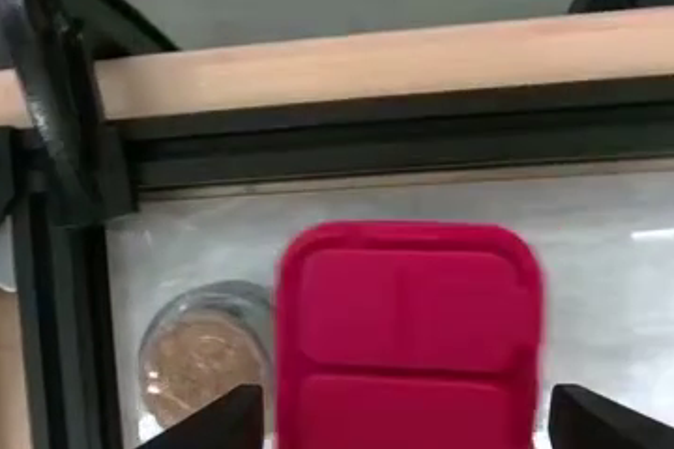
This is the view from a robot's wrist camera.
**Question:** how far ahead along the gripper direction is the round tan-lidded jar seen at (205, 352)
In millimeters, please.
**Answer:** 29

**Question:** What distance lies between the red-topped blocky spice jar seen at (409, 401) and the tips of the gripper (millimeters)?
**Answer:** 4

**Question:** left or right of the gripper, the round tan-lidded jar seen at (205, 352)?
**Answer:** left

